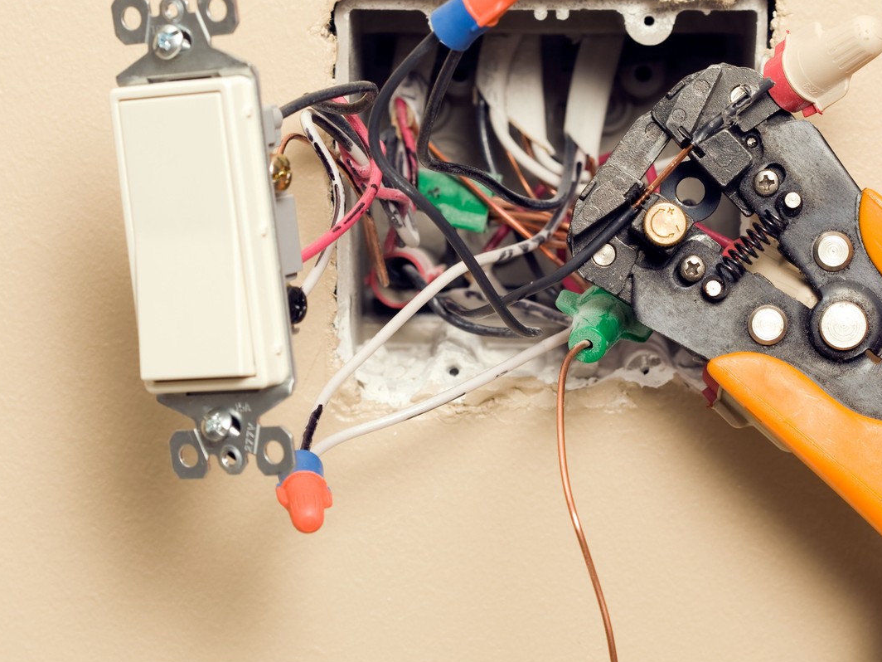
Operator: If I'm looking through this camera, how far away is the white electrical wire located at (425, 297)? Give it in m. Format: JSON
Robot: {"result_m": 0.240}
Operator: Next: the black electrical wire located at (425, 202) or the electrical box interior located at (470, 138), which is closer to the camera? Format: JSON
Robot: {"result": "black electrical wire"}
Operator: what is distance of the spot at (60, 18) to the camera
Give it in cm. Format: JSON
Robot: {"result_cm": 25.2}
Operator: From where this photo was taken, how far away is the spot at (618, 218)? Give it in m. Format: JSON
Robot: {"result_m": 0.227}
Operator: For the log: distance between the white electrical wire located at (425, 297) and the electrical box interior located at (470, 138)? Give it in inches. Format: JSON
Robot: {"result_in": 3.0}
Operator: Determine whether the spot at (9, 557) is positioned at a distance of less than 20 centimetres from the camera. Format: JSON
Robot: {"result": false}
